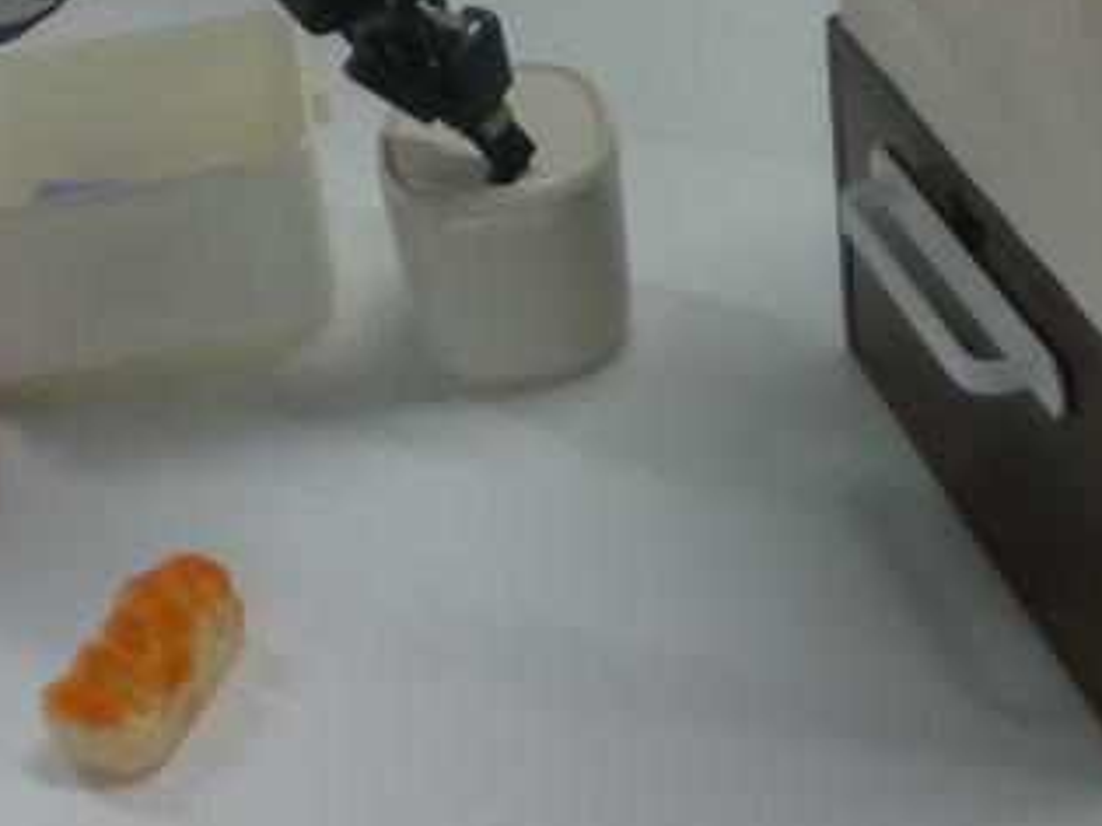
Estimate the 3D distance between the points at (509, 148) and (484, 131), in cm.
1.6
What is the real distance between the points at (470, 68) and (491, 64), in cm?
1.6
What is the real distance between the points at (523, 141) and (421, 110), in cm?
5.7
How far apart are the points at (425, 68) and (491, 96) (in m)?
0.037
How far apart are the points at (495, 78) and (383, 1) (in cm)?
7.4
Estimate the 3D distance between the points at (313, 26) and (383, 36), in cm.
4.1
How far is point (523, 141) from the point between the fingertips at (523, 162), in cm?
1.8
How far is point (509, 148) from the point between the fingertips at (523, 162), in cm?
2.2
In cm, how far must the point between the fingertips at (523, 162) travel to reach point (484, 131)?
3.3
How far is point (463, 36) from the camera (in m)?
1.038
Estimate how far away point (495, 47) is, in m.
1.055
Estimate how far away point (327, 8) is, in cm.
104.2
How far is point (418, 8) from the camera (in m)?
1.051
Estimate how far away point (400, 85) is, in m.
1.098
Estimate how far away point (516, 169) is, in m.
1.115
